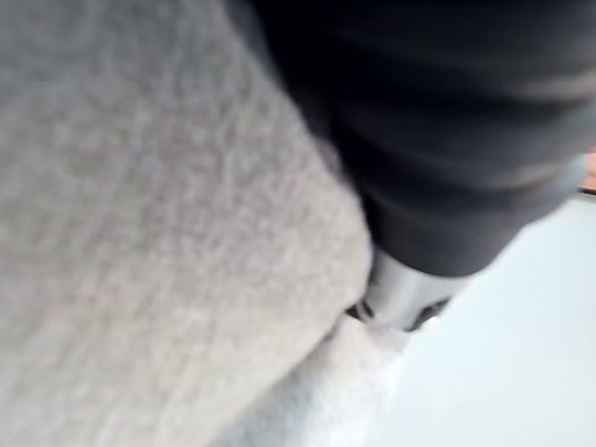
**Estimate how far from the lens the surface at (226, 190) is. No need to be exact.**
0.06 meters

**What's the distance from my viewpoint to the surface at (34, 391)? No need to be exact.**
0.05 meters

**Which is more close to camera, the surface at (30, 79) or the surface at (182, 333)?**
The surface at (30, 79)

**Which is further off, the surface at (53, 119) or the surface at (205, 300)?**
The surface at (205, 300)

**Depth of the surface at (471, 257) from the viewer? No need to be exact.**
0.08 meters

